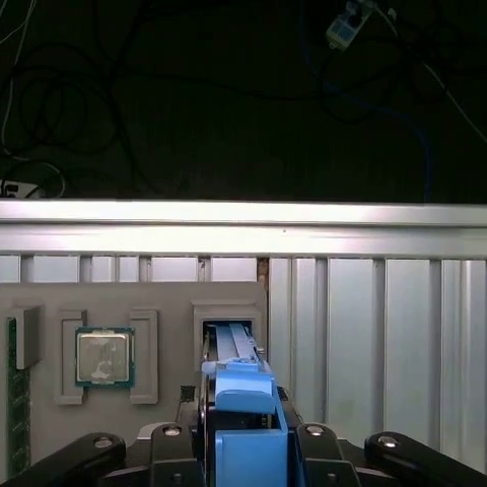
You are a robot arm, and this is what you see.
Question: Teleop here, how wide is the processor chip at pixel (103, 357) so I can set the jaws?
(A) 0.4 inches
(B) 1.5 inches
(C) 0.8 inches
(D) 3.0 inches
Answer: (B)

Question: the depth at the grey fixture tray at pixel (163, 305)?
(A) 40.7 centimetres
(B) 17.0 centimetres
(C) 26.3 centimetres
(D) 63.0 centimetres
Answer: (C)

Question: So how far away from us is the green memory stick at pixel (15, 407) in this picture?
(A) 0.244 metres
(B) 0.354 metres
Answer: (A)

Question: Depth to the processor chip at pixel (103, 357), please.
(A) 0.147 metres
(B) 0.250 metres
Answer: (B)

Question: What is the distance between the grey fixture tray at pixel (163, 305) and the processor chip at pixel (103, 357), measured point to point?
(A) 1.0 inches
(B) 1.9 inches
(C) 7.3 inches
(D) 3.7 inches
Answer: (B)

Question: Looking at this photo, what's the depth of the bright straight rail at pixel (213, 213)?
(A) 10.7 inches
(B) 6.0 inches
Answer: (A)

